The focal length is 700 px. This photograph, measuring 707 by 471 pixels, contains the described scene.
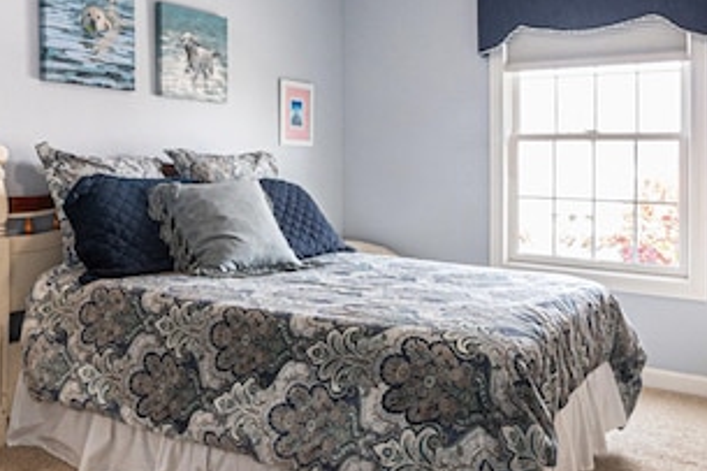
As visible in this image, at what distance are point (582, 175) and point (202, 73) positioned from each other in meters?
2.23

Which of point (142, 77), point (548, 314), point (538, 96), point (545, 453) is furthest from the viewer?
point (538, 96)

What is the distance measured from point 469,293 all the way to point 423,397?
0.69 metres

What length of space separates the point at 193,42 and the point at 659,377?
3.04 m

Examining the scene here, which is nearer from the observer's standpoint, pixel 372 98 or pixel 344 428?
pixel 344 428

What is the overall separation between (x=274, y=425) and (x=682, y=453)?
1804mm

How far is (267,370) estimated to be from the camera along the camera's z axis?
2.15 metres

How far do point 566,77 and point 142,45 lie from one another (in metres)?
2.38

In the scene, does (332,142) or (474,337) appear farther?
(332,142)

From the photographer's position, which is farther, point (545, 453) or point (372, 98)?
point (372, 98)

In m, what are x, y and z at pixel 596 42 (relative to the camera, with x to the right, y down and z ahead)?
(1.36, -1.08, 3.86)

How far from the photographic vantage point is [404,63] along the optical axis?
14.7ft

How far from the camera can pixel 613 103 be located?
393cm

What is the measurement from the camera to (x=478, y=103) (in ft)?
13.9

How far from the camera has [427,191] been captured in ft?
14.8

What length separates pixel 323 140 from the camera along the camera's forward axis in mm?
4647

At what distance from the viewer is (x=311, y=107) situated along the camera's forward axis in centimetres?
452

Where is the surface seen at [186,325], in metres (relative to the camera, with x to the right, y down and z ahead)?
(-0.54, 0.29, 2.32)

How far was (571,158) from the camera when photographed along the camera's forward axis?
408cm

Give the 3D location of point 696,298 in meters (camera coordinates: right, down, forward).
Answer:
(1.78, 0.31, 3.71)

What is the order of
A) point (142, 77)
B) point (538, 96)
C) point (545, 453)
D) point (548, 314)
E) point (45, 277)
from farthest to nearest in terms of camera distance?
point (538, 96)
point (142, 77)
point (45, 277)
point (548, 314)
point (545, 453)

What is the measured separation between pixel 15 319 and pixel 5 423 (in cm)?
42

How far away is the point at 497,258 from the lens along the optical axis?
4264mm
